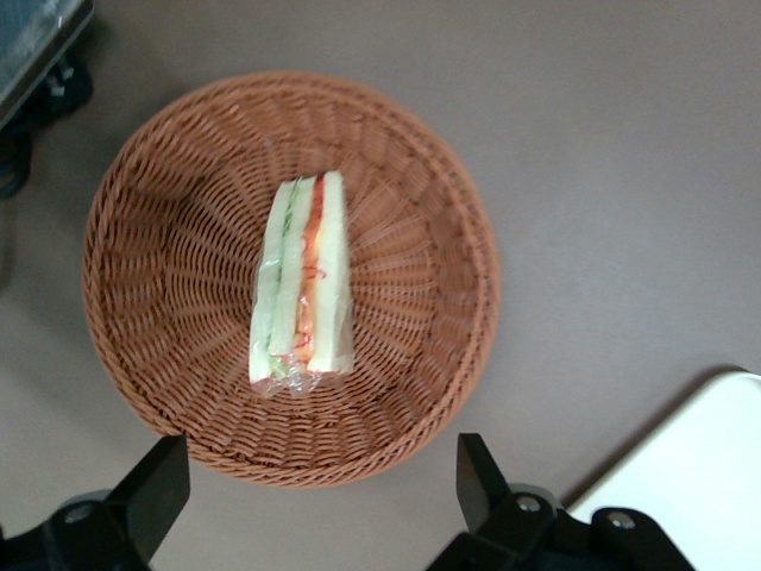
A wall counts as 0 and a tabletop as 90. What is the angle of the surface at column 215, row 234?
77°.

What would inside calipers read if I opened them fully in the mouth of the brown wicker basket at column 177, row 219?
274mm.

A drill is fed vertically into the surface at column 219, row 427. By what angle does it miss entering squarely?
61°.

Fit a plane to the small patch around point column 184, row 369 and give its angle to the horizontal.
57°.

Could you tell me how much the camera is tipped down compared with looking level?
80°.

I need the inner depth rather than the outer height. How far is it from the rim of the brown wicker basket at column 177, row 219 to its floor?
46mm.

